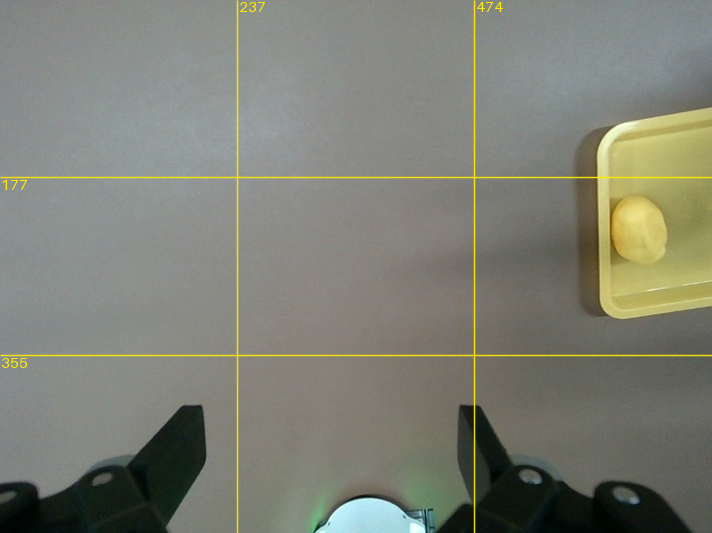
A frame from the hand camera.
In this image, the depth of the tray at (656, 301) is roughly 59.9 cm.
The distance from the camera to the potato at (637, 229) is 55.0 cm.
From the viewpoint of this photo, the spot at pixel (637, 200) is 55.7 cm away.
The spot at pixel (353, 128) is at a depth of 55.7 cm.
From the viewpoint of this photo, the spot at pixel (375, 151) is 56.4 cm away.
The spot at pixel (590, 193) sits 57.2 cm from the camera.
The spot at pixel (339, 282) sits 60.9 cm from the camera.
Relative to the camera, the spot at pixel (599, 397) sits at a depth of 64.5 cm.
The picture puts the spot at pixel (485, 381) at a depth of 64.3 cm.
